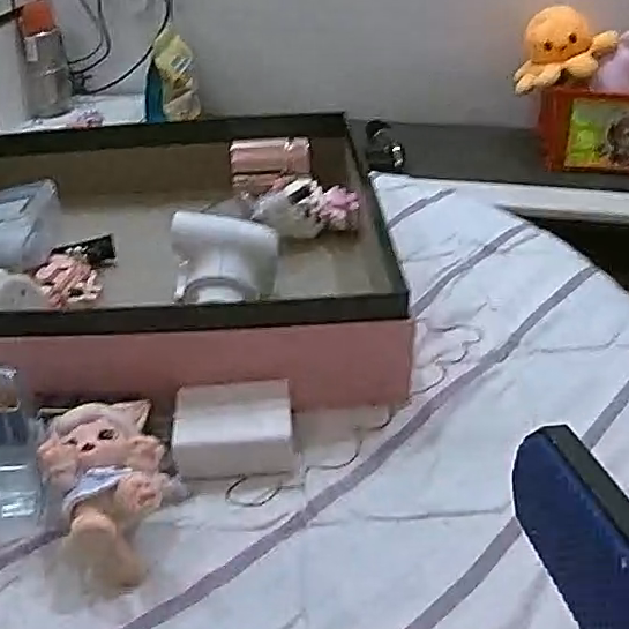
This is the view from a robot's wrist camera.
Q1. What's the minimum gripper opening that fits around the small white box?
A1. Just about 0.051 m.

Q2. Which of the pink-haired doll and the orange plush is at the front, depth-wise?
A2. The pink-haired doll, by the look of it.

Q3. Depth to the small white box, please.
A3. I'd say 0.286 m.

